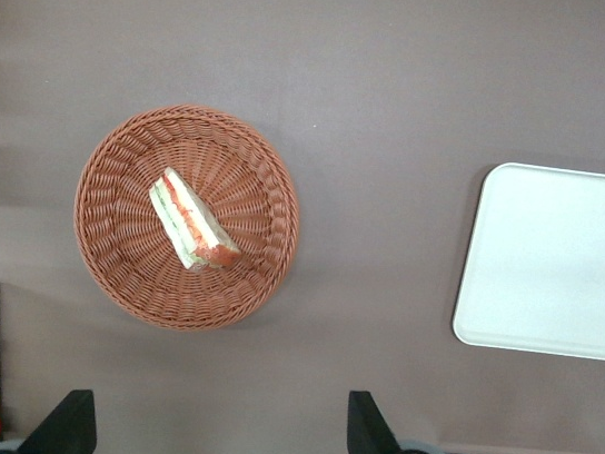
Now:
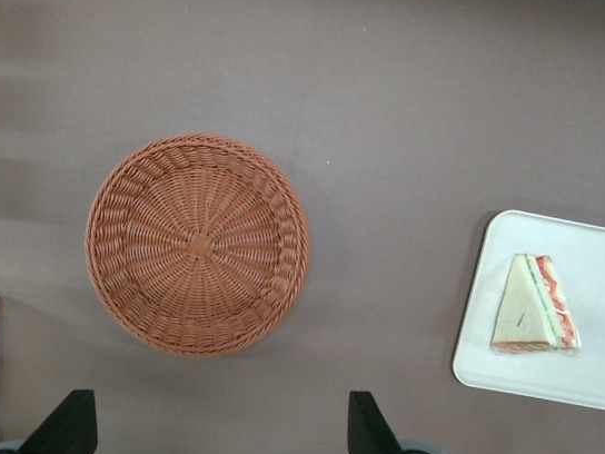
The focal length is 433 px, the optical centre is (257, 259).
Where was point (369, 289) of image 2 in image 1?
[365, 253]
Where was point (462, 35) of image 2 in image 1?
out of view
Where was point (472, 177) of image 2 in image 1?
[465, 131]
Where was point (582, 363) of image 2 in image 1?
[586, 316]
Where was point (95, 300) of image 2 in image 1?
[91, 281]
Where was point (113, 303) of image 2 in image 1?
[108, 283]
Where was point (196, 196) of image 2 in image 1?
[182, 170]
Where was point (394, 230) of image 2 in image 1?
[387, 192]
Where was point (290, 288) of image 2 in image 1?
[282, 257]
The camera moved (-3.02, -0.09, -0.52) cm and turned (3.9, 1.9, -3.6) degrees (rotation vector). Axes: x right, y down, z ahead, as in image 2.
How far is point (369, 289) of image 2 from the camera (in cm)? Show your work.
Match in image 1: (365, 253)
Lens distortion: small
Corrected for the turn = (365, 253) rotated by (-3.9, -1.9, 3.6) degrees = (349, 289)
Disparity in x = 349 - 369 = -20 px
Pixels from centre = 349 - 257 = 92 px
Depth = (focal length * move right - pixels from centre * move ahead) / disparity = (433 * (-3.02) - 92 * (-0.52)) / (-20) = (-1307.66 - (-47.84)) / (-20) = -1259.82 / (-20) = 63.0 cm
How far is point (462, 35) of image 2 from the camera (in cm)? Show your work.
Match in image 1: out of view, so can't triangulate
Depth by eye ~ 58.0 cm
